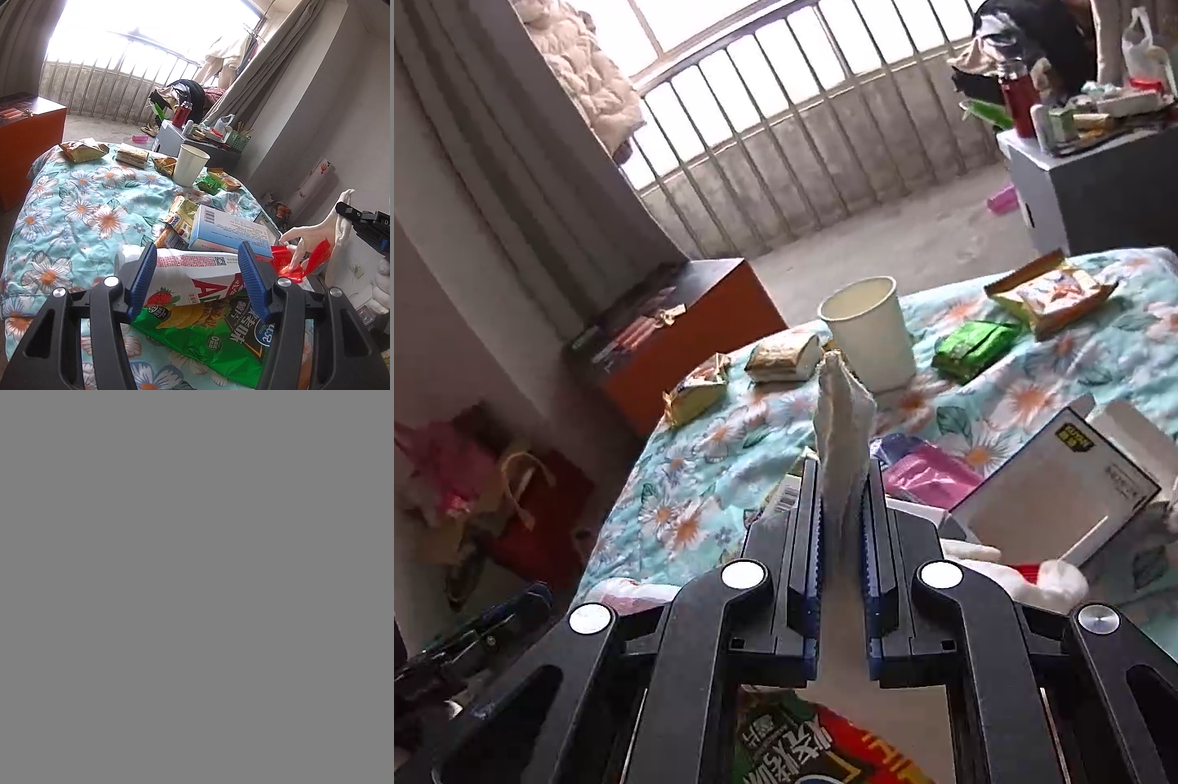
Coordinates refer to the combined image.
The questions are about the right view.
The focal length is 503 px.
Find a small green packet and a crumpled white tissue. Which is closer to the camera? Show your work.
Small green packet: at (973, 345), depth ≈ 40.8 cm
Crumpled white tissue: at (844, 428), depth ≈ 10.5 cm
Compare the depths: 10.5 < 40.8
Answer: crumpled white tissue
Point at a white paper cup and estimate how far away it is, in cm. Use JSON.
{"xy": [869, 333], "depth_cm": 39.9}
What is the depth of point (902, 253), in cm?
172.8
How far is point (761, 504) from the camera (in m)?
0.379
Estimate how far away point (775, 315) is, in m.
1.167
